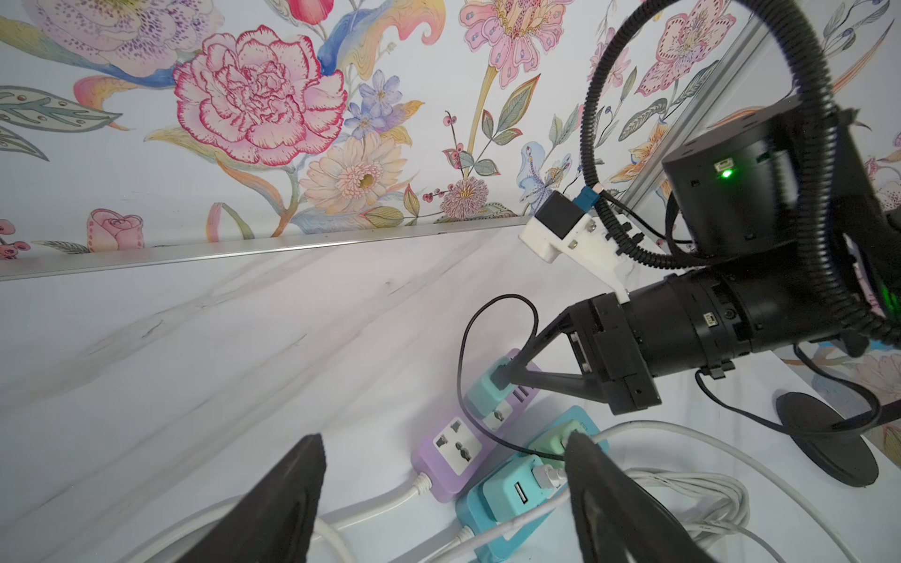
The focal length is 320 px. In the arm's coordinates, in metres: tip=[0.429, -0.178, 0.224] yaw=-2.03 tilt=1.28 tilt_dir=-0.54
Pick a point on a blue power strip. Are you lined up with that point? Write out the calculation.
Blue power strip: pixel (487, 523)
Going straight down, the gripper lands at: (372, 555)
Gap right in the picture ≈ 0.081 m
Gap up in the picture ≈ 0.017 m
Picture right, in the arm's axes = (cos(yaw), sin(yaw)) = (cos(-2.03), sin(-2.03)) = (-0.443, -0.896)
Picture up, in the arm's axes = (-sin(yaw), cos(yaw)) = (0.896, -0.443)
Move = gap right × picture right + gap up × picture up = 0.081 × (-0.443, -0.896) + 0.017 × (0.896, -0.443) = (-0.021, -0.080) m
Target = tip + move = (0.429, -0.178) + (-0.021, -0.080) = (0.408, -0.258) m
Distance to move = √((-0.021)² + (-0.080)²) = 0.083 m
Lined up (within 0.02 m)? 0.083 ≥ 0.02, so no
